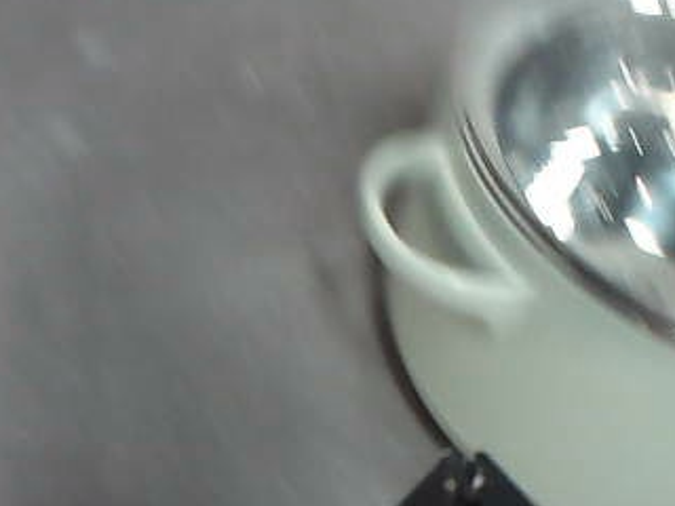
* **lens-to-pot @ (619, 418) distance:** 0.291 metres
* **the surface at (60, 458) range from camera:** 0.370 metres
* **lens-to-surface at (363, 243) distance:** 0.465 metres
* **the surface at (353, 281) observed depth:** 0.449 metres
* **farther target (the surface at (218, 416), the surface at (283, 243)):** the surface at (283, 243)
